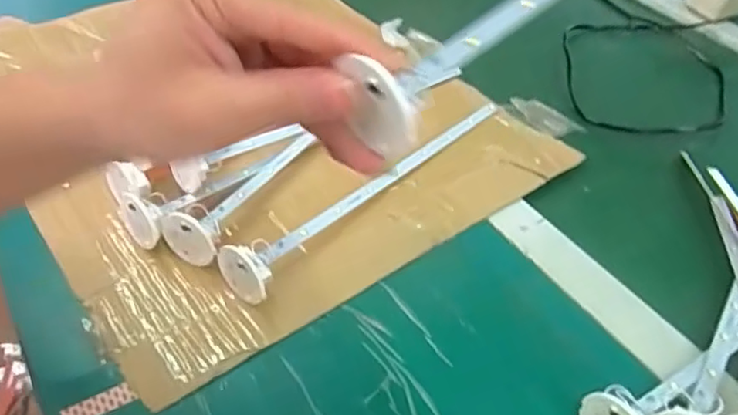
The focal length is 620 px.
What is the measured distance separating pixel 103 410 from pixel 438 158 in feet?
0.96

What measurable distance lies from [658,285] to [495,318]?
124 millimetres

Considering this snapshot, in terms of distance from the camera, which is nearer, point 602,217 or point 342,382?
point 342,382

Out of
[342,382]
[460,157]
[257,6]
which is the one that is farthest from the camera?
[460,157]

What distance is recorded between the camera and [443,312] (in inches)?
15.15

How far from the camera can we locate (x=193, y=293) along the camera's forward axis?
0.38 meters

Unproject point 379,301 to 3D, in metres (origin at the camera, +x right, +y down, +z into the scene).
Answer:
(0.007, 0.060, 0.389)

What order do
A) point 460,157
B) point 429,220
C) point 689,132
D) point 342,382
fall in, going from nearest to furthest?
point 342,382 < point 429,220 < point 460,157 < point 689,132

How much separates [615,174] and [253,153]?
0.30 m

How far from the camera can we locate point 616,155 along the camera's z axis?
1.737ft

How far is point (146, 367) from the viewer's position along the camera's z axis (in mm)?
345

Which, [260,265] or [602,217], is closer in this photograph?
[260,265]

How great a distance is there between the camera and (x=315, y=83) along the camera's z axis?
0.21 m

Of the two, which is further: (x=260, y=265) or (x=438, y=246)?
(x=438, y=246)

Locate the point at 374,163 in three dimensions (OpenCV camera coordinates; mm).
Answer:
(2, -17, 234)

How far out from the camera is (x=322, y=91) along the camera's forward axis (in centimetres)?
21.2

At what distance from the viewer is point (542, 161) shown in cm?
49.2

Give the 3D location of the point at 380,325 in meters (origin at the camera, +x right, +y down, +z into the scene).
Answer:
(0.007, 0.072, 0.376)

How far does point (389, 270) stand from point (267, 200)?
10.7 cm

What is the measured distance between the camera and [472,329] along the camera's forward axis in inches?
14.85

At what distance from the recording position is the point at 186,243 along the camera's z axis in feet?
1.28

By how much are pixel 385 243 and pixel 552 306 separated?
0.12 metres

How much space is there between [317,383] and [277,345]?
1.32 inches
